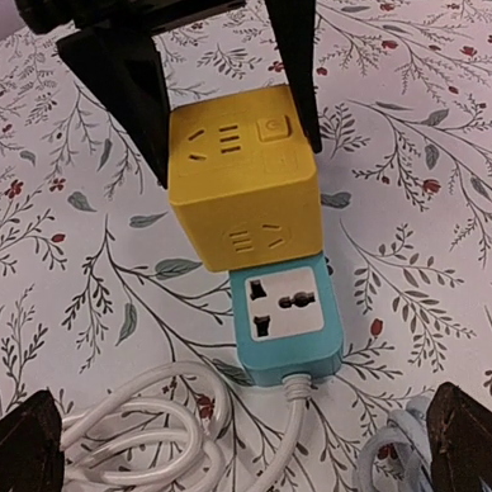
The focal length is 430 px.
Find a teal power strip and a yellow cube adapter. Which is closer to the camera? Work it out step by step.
Teal power strip: pixel (289, 331), depth: about 19.0 cm
Yellow cube adapter: pixel (244, 179), depth: about 16.5 cm
Depths: 16.5 < 19.0
Closer to the camera: yellow cube adapter
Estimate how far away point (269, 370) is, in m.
0.186
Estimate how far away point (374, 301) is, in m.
0.221
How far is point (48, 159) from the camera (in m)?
0.346
